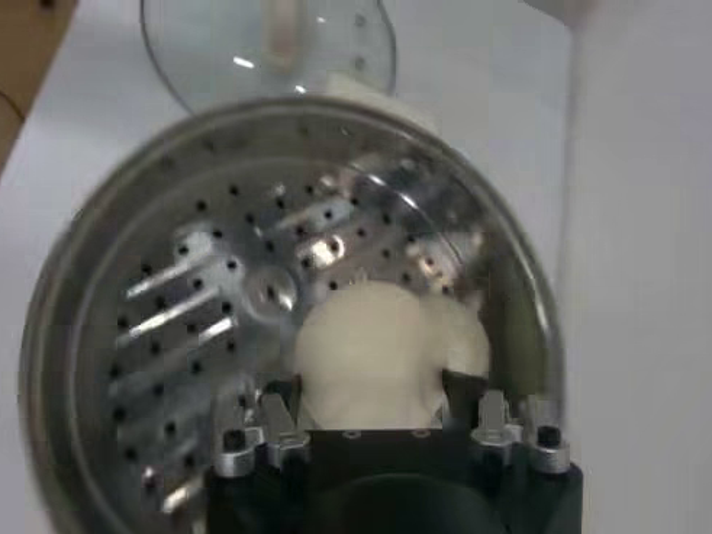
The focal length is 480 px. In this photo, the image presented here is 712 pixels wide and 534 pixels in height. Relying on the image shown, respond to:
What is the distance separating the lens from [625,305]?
0.502 m

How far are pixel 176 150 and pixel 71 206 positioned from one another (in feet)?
0.763

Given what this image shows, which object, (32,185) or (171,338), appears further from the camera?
(32,185)

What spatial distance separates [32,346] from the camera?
209mm

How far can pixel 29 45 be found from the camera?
1202mm

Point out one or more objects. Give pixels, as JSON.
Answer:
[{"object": "cream-white baozi", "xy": [379, 351]}]

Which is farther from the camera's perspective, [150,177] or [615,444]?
[615,444]

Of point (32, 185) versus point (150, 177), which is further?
point (32, 185)

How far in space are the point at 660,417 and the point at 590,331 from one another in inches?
4.77

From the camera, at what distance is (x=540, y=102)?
0.648 m

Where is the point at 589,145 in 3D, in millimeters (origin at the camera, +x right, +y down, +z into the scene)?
(299, -155, 614)

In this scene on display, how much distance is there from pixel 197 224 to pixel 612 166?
0.490 metres

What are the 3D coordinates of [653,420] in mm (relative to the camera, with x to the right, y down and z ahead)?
(277, 142, 439)

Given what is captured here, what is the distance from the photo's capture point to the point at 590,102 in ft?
2.078

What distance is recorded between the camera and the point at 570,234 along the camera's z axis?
1.977 feet

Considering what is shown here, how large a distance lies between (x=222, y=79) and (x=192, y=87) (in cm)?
3.4

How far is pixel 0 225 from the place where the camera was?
0.411 metres

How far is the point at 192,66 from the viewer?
50.4 centimetres
